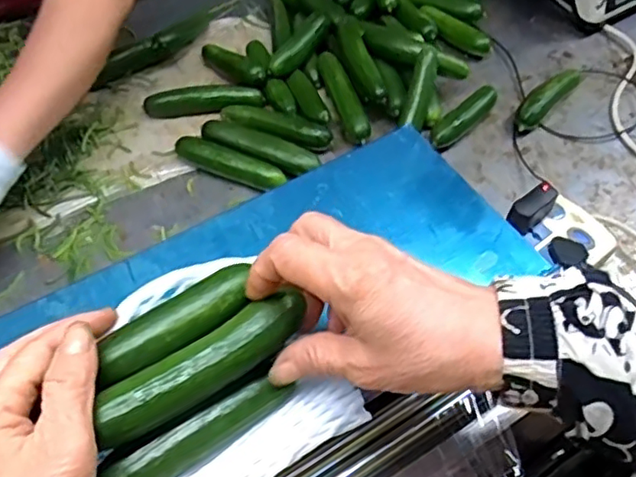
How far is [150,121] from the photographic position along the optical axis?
755 millimetres

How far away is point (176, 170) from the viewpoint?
705mm

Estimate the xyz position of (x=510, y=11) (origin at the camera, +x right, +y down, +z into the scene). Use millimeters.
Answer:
(292, -344, 919)

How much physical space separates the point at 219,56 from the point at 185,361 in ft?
1.845

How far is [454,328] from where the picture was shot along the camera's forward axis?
276 mm

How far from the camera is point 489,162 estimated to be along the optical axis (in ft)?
2.399

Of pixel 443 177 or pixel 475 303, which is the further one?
pixel 443 177

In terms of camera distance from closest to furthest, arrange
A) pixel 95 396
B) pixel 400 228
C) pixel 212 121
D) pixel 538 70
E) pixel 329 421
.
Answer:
pixel 95 396, pixel 329 421, pixel 400 228, pixel 212 121, pixel 538 70

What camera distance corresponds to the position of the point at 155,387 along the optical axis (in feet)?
1.000

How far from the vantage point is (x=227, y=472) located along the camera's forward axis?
0.316 metres

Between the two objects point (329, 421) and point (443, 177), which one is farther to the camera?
point (443, 177)

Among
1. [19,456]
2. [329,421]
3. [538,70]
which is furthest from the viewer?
[538,70]

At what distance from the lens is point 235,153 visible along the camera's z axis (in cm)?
68.1

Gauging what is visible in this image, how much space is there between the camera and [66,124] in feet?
2.422

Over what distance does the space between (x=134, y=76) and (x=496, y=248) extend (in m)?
0.554

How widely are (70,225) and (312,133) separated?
0.931ft

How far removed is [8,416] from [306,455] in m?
0.146

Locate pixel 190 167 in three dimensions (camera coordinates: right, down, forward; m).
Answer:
(-0.147, -0.083, 0.706)

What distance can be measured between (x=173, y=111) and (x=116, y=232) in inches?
7.26

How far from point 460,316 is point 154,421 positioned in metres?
0.158

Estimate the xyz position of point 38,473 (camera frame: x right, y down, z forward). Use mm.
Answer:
(-117, 98, 257)

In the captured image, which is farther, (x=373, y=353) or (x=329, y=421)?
(x=329, y=421)

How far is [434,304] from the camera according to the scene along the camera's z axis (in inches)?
11.16
